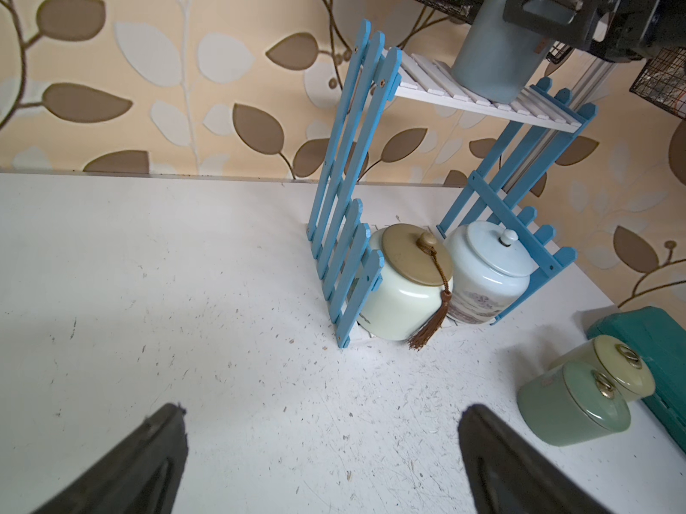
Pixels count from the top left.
How far apart are the surface at (154, 363) and the surface at (594, 310) in real space, point to point?

0.797 m

closer one? the surface at (65, 102) / the surface at (234, 389)

The surface at (234, 389)

Compare the depth of the surface at (480, 370) and the surface at (136, 455). Which is farther?

The surface at (480, 370)

Give an estimate of the distance between the surface at (234, 389) and the surface at (580, 70).

0.946 m

Camera-to-surface at (594, 310) range?

0.630 m

Which is closer to where the photo was taken from, the surface at (580, 70) or the surface at (154, 363)?

The surface at (154, 363)

How far is the surface at (65, 102) to the surface at (136, 455)?

0.539 m

